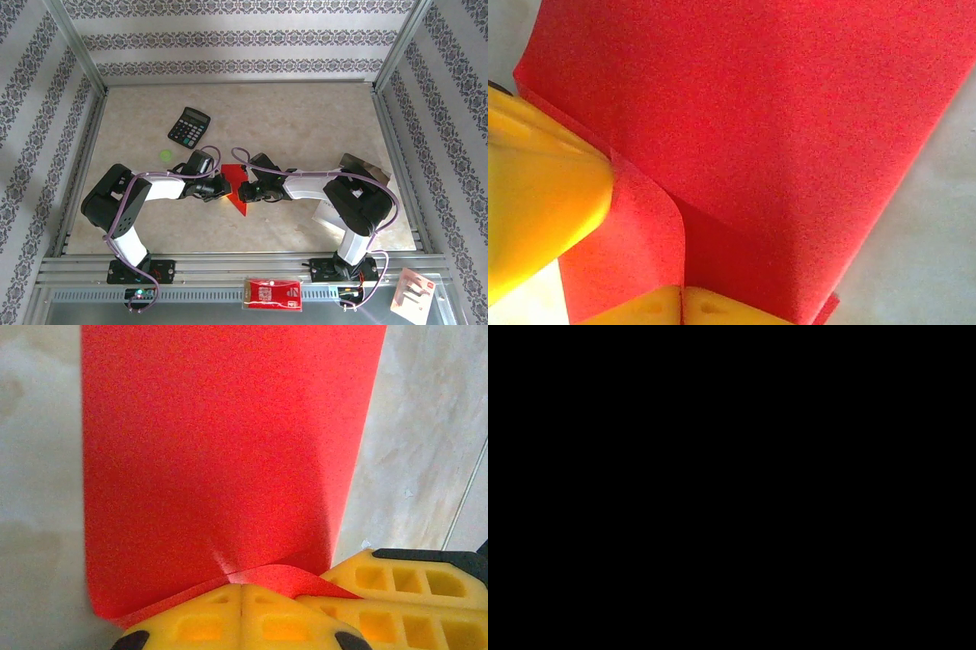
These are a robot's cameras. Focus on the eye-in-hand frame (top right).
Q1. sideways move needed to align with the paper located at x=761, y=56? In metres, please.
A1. 0.016 m to the right.

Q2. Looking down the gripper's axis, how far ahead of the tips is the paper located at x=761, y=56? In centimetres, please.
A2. 1.3 cm.

